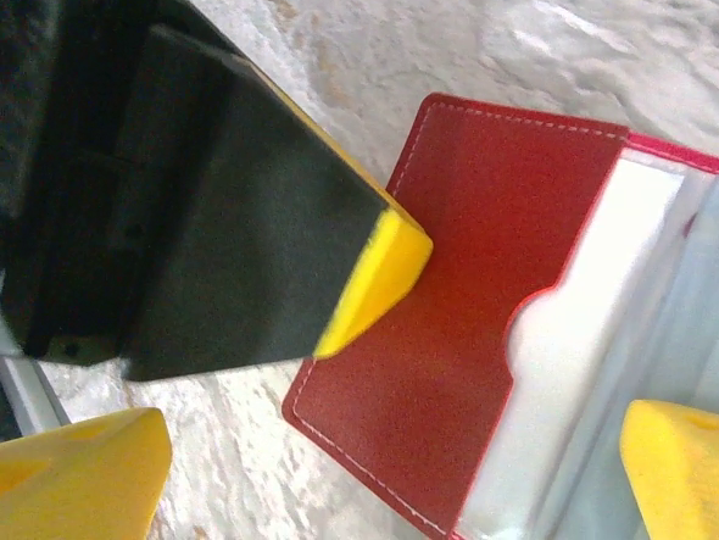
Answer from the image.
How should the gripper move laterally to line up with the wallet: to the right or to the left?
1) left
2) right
2
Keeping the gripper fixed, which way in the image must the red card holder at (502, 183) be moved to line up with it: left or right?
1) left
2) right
1
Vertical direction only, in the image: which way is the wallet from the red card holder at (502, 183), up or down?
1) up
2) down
2
